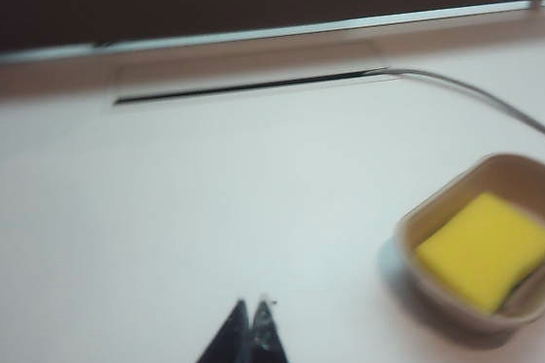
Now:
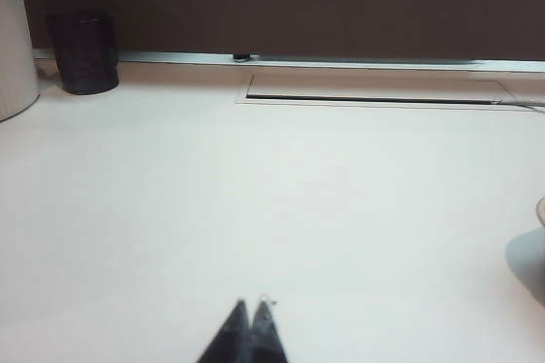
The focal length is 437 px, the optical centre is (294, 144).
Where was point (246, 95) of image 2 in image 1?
[117, 100]
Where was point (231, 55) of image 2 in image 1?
[90, 44]
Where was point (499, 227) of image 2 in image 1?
[372, 232]
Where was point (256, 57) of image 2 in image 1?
[119, 43]
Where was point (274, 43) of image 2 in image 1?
[137, 26]
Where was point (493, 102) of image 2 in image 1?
[365, 73]
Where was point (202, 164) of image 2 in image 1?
[77, 212]
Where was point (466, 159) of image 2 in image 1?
[343, 152]
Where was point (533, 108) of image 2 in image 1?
[403, 75]
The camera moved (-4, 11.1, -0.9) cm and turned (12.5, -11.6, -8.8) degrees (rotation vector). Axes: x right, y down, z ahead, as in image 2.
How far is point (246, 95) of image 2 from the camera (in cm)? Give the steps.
Same point in image 1: (117, 100)
Lens distortion: small
With the camera's turn undone = (117, 100) rotated by (-12.5, 11.6, 8.8) degrees = (215, 177)
Disparity in y = 177 - 95 = 82 px
Pixels from centre = 177 - 144 = 33 px
Depth = (focal length * move down - pixels from centre * move ahead) / disparity = (437 * 11.1 - 33 * (-0.9)) / 82 = (4850.7 - (-29.7)) / 82 = 4880.4 / 82 = 59.5 cm
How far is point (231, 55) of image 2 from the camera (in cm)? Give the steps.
Same point in image 1: (90, 44)
Lens distortion: small
With the camera's turn undone = (90, 44) rotated by (-12.5, 11.6, 8.8) degrees = (203, 124)
Disparity in y = 124 - 55 = 69 px
Pixels from centre = 124 - 144 = -20 px
Depth = (focal length * move down - pixels from centre * move ahead) / disparity = (437 * 11.1 - (-20) * (-0.9)) / 69 = (4850.7 - 18) / 69 = 4832.7 / 69 = 70.0 cm
